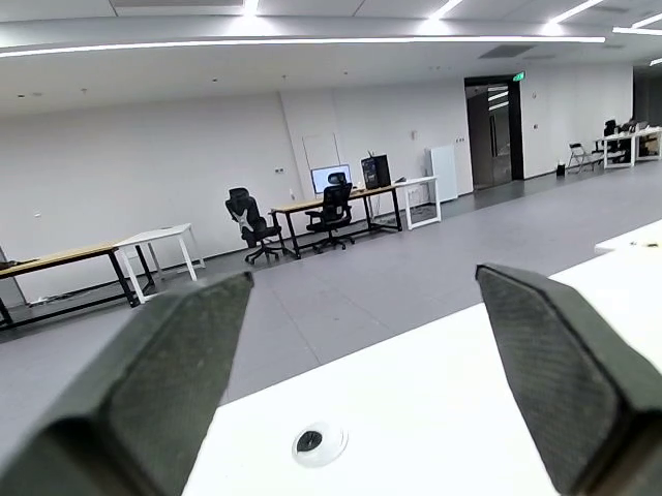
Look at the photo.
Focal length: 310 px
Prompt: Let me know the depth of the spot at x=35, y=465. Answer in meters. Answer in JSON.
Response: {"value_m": 0.041}

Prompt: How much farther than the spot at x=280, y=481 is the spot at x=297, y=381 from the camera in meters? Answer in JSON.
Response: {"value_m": 0.127}

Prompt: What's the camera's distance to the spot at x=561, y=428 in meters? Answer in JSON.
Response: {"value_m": 0.062}

